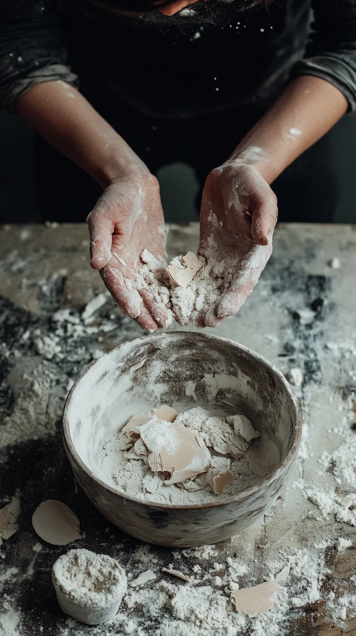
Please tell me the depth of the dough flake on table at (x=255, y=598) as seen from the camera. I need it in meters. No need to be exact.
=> About 0.65 meters
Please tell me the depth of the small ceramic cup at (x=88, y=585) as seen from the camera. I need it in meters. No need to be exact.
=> About 0.63 meters
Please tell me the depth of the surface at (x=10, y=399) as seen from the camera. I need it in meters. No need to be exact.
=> About 0.86 meters
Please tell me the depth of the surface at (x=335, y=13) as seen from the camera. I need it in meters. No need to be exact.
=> About 0.88 meters
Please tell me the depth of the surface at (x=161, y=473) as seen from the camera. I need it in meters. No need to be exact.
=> About 0.72 meters
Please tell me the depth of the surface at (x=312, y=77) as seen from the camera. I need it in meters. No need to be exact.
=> About 0.93 meters
